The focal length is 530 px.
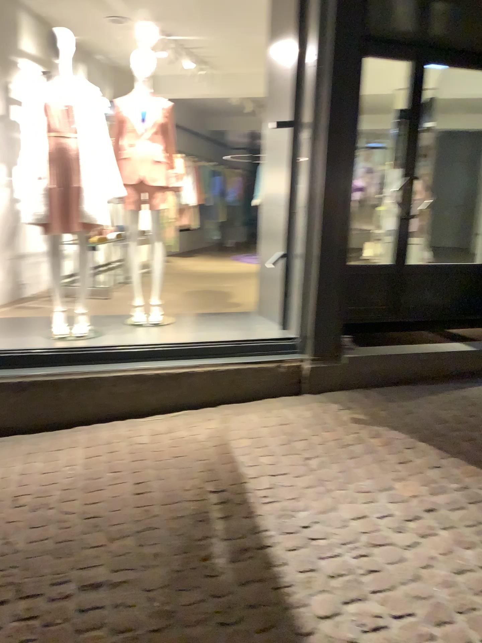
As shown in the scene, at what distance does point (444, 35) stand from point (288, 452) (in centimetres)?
307

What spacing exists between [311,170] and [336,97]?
0.47m

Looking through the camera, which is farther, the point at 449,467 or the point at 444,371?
the point at 444,371

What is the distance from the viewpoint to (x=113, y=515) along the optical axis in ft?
7.44

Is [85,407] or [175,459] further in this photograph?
[85,407]

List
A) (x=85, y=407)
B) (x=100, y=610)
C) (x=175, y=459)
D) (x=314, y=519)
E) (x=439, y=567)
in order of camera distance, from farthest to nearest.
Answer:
1. (x=85, y=407)
2. (x=175, y=459)
3. (x=314, y=519)
4. (x=439, y=567)
5. (x=100, y=610)

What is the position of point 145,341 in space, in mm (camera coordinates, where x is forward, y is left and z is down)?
(3422, 607, 175)

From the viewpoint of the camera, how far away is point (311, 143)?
11.6ft

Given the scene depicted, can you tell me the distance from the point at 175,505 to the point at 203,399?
1103 millimetres

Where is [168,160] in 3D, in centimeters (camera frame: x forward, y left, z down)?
(370, 50, -107)

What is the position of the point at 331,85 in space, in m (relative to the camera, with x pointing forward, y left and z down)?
(3.31, -0.57, -1.42)

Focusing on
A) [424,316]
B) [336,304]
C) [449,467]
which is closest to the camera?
[449,467]

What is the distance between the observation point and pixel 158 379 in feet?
10.7

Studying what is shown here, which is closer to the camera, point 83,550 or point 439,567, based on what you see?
point 439,567

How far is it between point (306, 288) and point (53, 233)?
1.67 meters

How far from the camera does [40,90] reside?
3.30 meters

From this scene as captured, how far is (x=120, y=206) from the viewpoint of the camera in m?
3.72

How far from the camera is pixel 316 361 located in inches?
142

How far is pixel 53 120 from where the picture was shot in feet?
10.7

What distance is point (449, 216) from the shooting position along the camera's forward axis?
442cm

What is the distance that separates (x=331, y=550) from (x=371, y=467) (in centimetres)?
67

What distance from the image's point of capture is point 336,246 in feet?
11.5

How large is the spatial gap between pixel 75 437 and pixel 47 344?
0.64m
